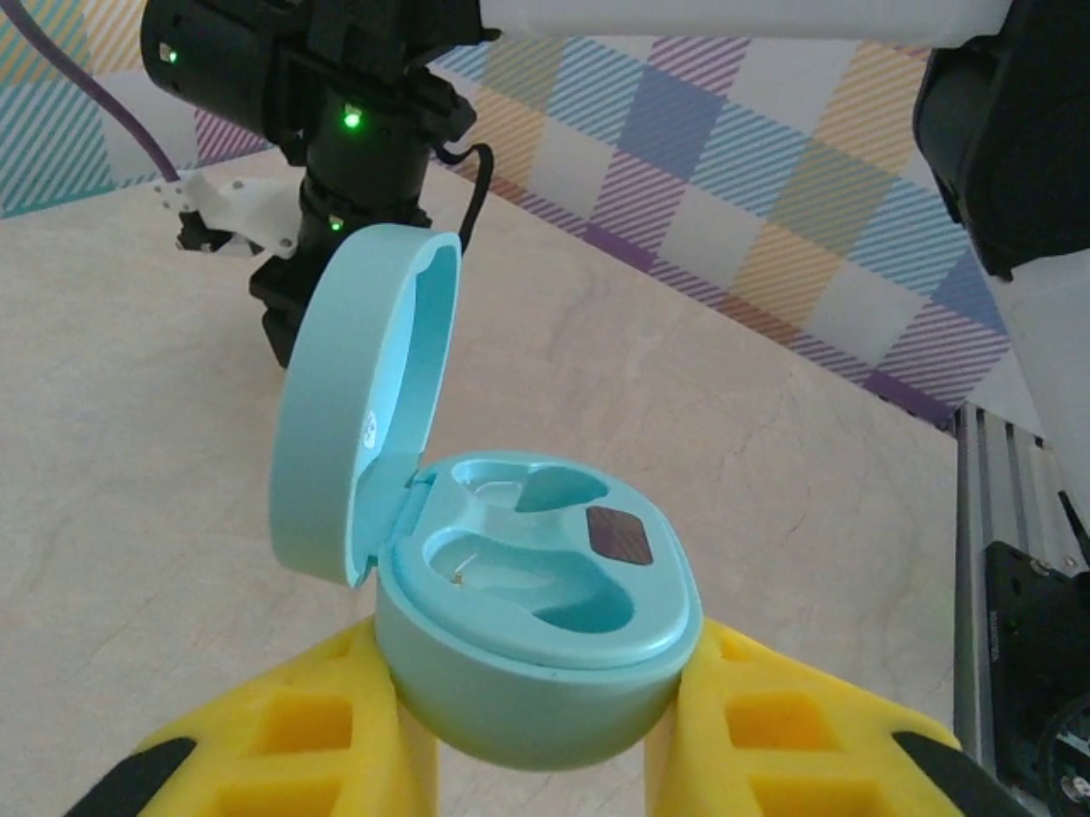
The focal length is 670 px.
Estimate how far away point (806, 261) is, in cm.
68.0
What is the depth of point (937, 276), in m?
0.633
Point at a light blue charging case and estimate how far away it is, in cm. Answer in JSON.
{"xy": [474, 554], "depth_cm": 8.4}
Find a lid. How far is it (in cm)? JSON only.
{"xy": [372, 344], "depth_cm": 6.8}
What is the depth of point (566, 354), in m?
0.542
